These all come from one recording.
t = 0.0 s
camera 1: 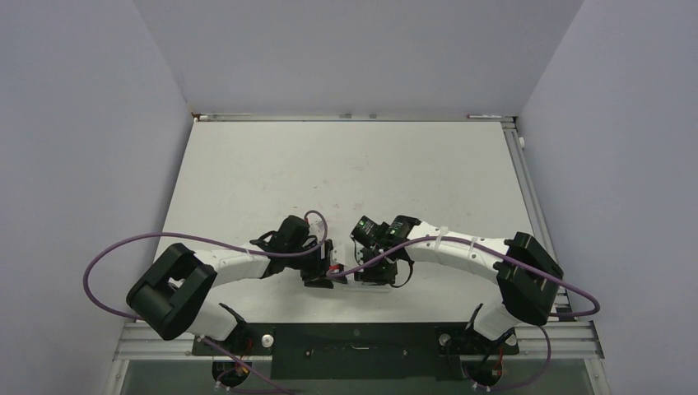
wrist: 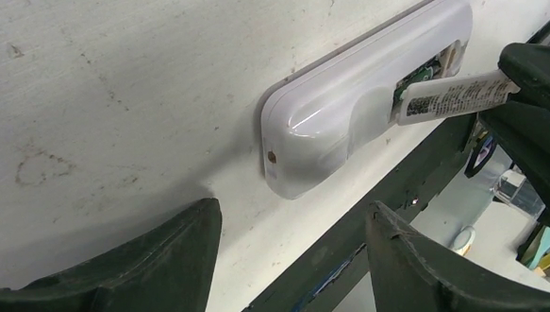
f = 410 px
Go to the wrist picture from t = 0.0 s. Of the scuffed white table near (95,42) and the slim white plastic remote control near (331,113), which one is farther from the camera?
It's the slim white plastic remote control.
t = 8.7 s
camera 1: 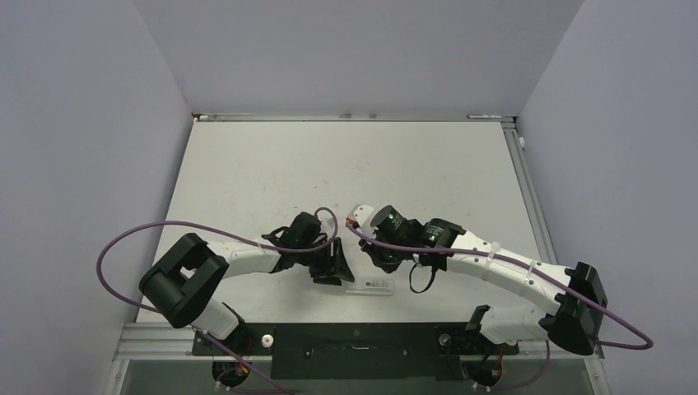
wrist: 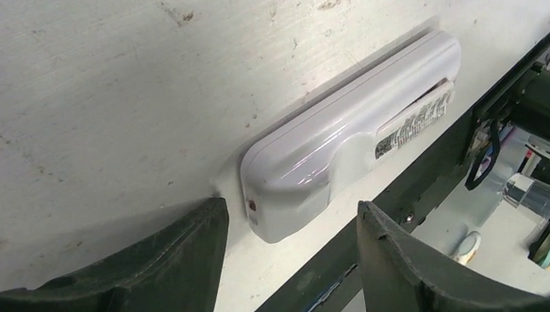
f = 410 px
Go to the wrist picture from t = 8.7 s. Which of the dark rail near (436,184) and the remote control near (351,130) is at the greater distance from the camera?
I'd go with the dark rail.
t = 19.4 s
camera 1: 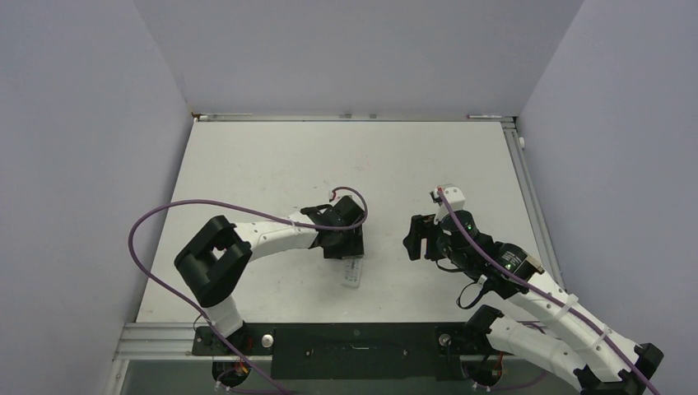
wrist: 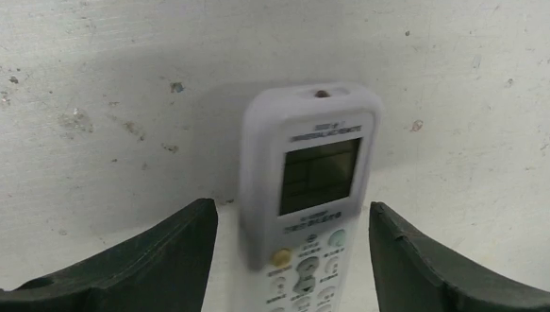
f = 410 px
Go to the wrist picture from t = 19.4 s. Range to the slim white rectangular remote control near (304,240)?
It's 0.151 metres away.
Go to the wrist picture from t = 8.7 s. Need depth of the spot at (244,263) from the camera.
Somewhere near 0.191 metres.
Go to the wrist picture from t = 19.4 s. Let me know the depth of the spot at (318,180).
Somewhere near 0.140 metres.
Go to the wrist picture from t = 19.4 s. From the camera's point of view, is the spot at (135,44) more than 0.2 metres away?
Nope.
